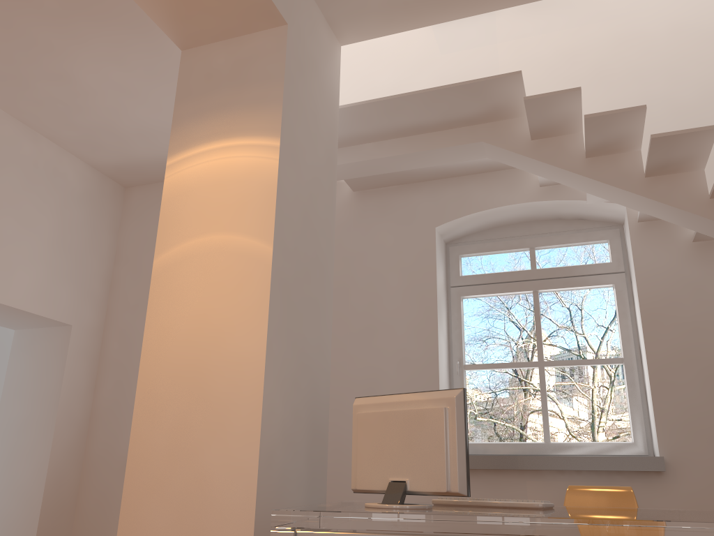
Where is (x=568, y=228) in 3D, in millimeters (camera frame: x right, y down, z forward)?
(1570, -292, 4589)

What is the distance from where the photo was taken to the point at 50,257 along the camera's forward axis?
489 centimetres

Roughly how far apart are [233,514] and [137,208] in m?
3.92

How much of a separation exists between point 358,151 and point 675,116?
2181 millimetres

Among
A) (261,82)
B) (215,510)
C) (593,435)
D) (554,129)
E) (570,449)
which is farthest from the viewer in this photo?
(593,435)

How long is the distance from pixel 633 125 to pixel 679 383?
1573 mm

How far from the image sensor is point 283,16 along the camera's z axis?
3.05m

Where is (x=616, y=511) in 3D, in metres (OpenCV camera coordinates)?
(0.94, 0.88, 2.25)

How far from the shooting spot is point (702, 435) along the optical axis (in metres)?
3.59

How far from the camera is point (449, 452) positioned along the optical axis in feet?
7.19

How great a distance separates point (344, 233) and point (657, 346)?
233 centimetres

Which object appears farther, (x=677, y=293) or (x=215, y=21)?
(x=677, y=293)

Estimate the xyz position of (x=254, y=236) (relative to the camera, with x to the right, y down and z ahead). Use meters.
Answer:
(-0.46, -0.14, 2.76)

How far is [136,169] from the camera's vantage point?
5.44 metres

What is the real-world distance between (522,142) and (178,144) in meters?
2.05

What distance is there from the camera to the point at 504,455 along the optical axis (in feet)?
14.0

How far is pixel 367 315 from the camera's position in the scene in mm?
4548

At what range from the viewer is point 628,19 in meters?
4.57

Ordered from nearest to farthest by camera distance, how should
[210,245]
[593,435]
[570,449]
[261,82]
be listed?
1. [210,245]
2. [261,82]
3. [570,449]
4. [593,435]

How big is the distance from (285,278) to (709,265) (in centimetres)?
274

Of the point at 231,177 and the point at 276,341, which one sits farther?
the point at 231,177

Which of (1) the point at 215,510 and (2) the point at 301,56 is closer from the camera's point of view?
(1) the point at 215,510

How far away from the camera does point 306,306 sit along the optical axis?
117 inches
